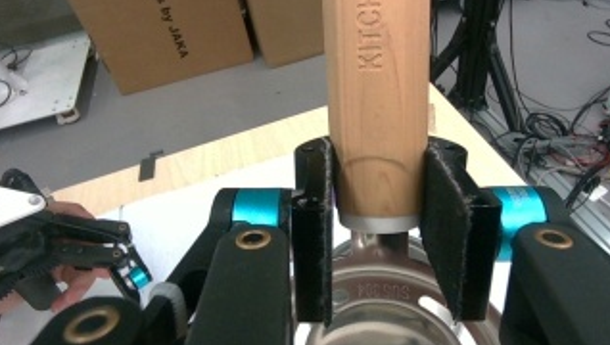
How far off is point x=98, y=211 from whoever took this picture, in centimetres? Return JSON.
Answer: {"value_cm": 56.6}
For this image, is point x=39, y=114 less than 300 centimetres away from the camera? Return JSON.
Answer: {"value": true}
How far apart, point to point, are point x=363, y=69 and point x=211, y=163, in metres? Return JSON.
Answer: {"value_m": 0.519}
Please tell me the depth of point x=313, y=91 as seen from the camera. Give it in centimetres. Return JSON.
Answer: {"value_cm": 174.0}
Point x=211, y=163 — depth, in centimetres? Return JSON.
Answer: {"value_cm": 59.3}
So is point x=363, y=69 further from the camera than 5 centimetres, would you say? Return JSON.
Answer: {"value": true}
